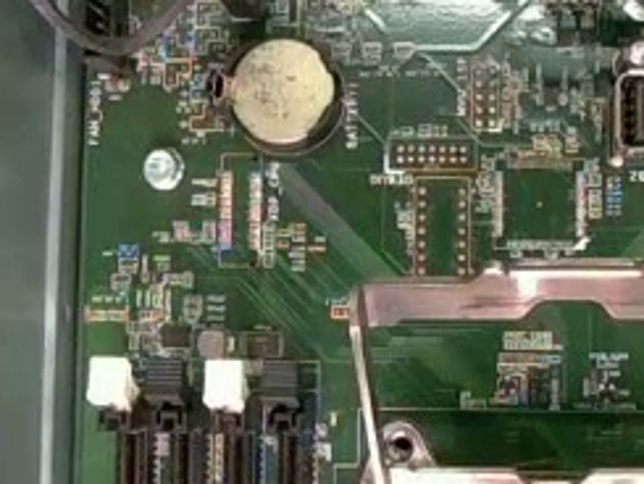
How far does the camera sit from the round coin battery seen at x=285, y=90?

About 19.5 centimetres.

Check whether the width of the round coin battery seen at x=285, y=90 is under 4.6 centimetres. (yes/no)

yes

